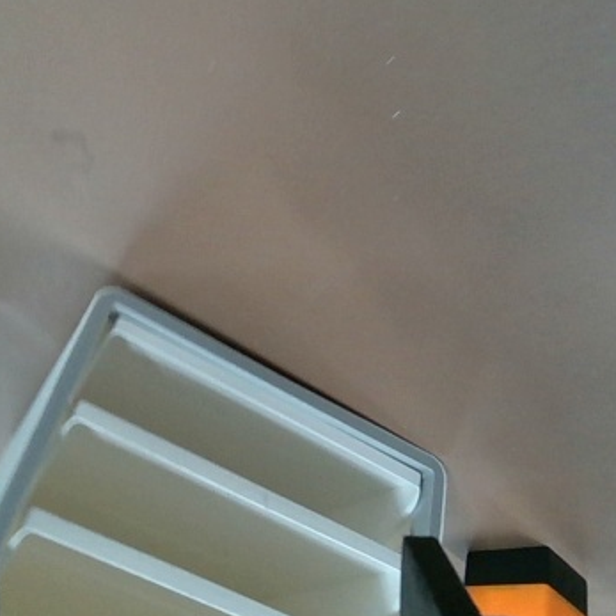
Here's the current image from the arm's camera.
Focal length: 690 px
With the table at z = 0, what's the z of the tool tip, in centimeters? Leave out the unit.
21.6
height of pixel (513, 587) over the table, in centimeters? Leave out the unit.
3.3
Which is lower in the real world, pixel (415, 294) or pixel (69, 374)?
pixel (415, 294)
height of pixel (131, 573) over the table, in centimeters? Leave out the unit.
16.5
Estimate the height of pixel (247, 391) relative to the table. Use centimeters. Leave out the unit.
2.2
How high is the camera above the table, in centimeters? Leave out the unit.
26.6
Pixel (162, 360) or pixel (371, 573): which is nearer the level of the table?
pixel (162, 360)
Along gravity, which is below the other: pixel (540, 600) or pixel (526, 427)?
pixel (526, 427)
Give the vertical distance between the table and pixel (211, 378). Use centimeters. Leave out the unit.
2.6
